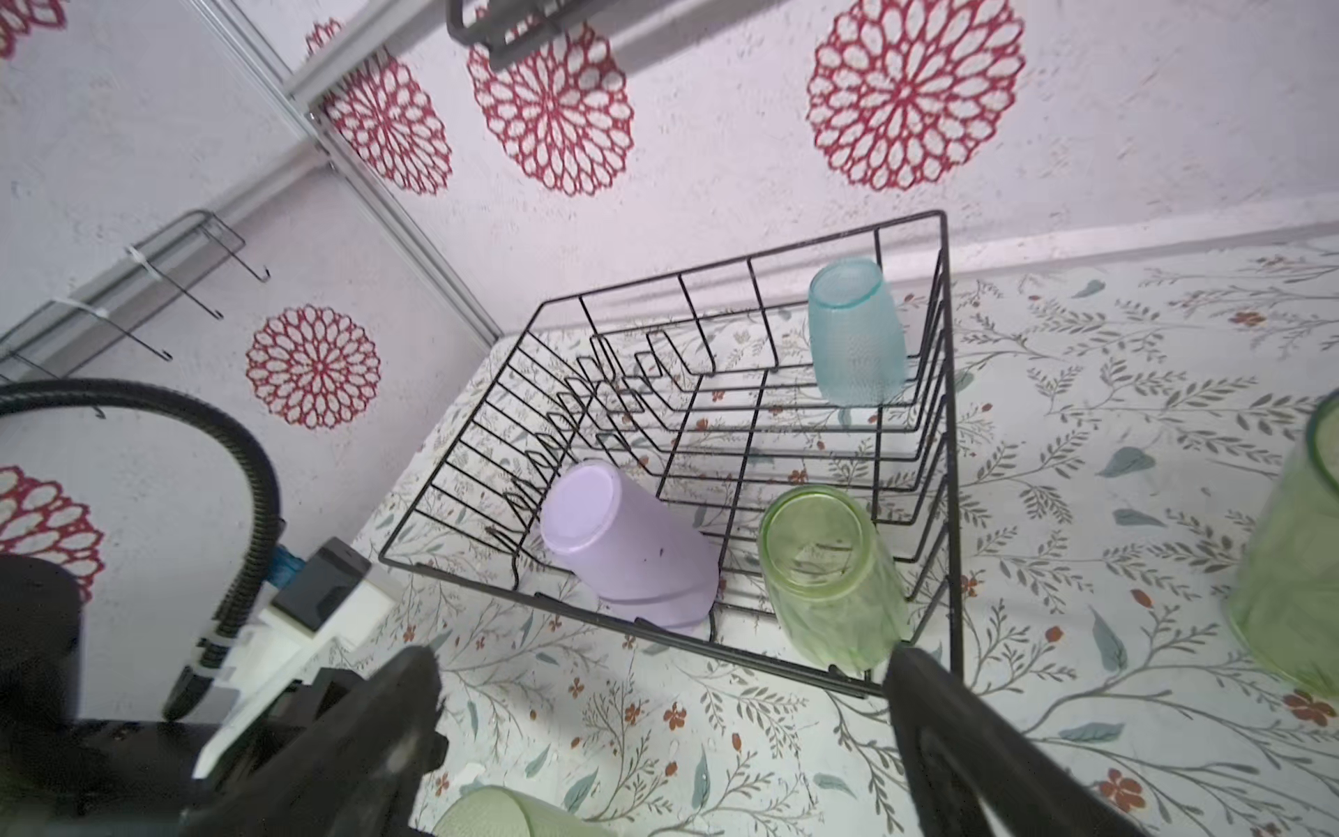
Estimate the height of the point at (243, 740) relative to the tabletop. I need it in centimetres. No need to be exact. 21 cm.
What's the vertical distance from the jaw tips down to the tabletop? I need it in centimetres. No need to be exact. 26 cm.
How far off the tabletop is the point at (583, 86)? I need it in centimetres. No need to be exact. 27 cm.
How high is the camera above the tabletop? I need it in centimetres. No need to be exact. 35 cm.
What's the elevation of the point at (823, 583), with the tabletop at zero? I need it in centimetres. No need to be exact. 11 cm.
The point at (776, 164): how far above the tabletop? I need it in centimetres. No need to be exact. 14 cm.
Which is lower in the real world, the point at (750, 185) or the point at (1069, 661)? The point at (1069, 661).
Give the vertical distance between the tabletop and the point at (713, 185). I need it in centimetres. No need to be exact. 13 cm.
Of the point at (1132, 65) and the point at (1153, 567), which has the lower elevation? The point at (1153, 567).
